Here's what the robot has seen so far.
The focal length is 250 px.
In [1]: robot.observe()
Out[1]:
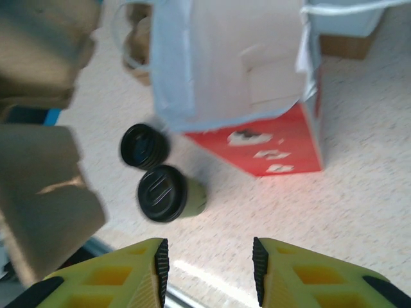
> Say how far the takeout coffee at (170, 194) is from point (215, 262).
0.161 m
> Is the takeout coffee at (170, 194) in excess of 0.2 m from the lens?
Yep
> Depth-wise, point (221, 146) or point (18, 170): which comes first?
Point (18, 170)
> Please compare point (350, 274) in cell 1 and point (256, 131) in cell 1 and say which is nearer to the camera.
Point (350, 274) in cell 1
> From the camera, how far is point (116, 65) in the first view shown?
0.663 m
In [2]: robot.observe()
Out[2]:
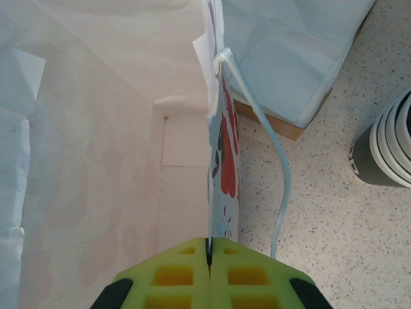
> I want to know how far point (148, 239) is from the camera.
0.318 m
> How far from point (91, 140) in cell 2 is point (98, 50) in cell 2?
0.077 m
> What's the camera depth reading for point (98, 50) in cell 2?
0.212 m
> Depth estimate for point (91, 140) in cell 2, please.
0.218 m
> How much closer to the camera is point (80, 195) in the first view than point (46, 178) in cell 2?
0.038 m
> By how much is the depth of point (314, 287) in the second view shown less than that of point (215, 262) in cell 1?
0.368 m
